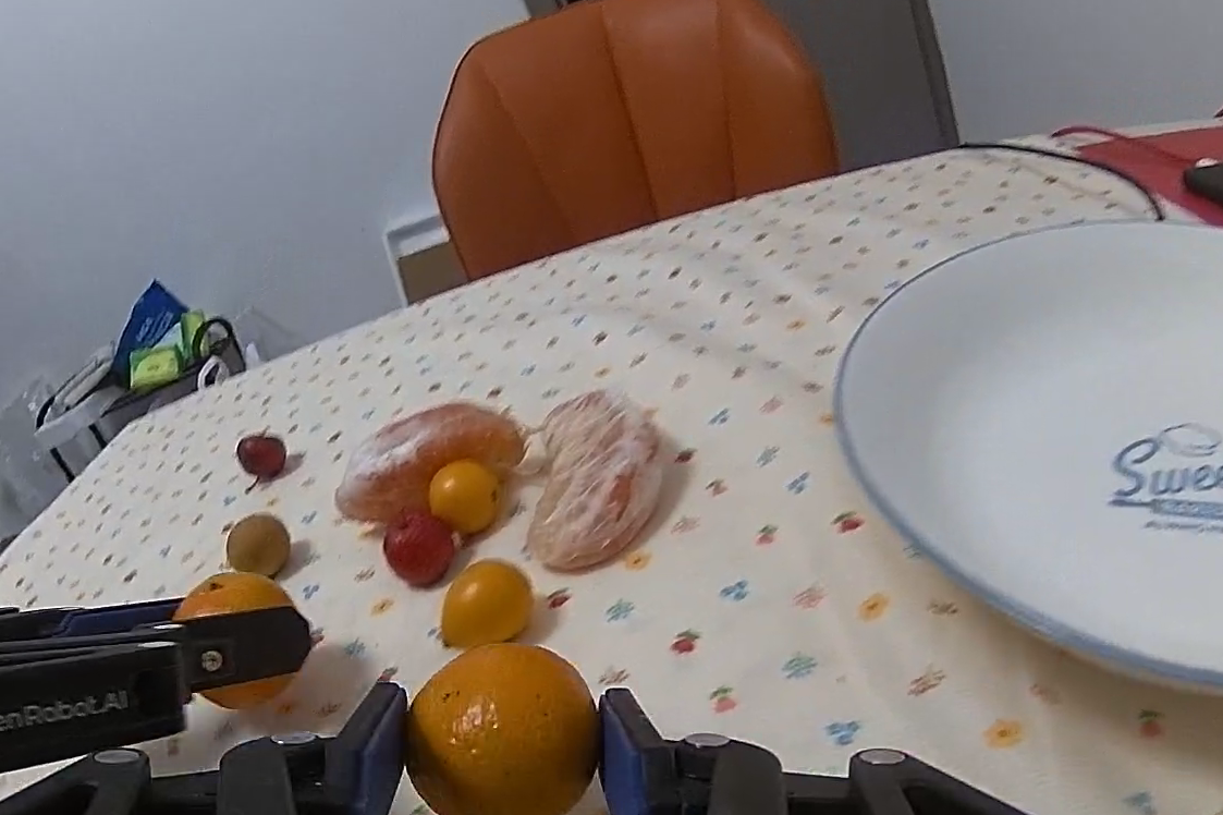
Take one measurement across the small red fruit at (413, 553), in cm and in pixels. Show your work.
Physical size ≈ 2.3 cm
Edge pixels: (396, 574), (441, 521)
Size in pixels = √((441 - 396)² + (574 - 521)²) = 70 px
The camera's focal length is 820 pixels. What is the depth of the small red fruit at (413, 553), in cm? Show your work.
Distance from the camera = focal length · physical size / size in pixels = 820 · 2.3 / 70 = 26.9 cm
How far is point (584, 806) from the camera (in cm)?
17.6
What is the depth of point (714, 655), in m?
0.200
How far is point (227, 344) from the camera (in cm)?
201.6
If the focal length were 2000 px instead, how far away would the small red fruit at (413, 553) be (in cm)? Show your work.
Distance from the camera = focal length · physical size / size in pixels = 2000 · 2.3 / 70 = 65.7 cm
